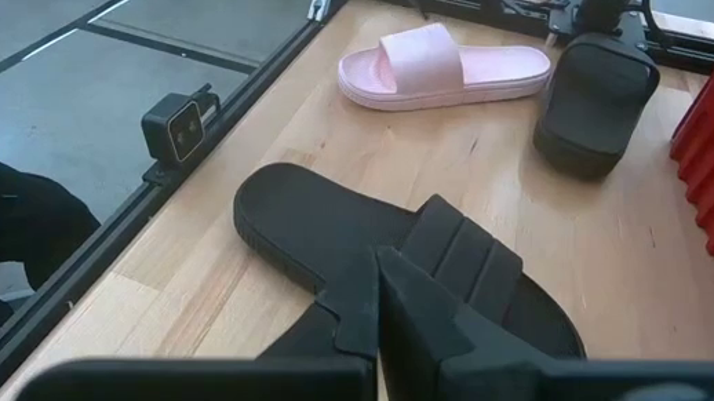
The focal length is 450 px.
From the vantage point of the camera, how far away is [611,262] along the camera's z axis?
1.214 ft

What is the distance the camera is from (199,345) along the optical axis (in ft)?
0.947

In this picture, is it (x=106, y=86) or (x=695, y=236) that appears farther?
(x=106, y=86)

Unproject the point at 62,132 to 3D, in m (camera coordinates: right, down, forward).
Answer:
(-1.138, -0.261, 1.665)

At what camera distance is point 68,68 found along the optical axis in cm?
195.8

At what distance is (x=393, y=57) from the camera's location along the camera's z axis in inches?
18.46

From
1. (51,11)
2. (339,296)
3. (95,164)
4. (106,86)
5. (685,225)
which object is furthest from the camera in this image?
(51,11)

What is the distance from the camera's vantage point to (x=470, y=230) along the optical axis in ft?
0.958

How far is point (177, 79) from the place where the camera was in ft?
6.434

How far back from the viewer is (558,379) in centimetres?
3.6

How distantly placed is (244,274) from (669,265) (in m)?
0.339

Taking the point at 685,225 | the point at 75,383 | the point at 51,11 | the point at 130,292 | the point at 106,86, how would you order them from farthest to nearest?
the point at 51,11, the point at 106,86, the point at 685,225, the point at 130,292, the point at 75,383

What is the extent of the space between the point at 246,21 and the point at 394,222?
2350 millimetres

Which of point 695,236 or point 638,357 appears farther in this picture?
point 695,236

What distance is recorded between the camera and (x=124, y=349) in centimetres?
28.2

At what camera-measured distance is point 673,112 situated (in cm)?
53.3

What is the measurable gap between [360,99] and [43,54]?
7.267ft

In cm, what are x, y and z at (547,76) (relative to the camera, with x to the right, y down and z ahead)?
(21.6, -14.1, 51.6)

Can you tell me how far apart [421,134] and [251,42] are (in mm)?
2004

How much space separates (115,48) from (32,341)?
2.227 m

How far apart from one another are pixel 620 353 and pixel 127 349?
331 millimetres

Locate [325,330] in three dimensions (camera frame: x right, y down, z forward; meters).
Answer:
(-0.005, 0.019, 0.066)

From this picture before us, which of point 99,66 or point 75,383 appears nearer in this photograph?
point 75,383
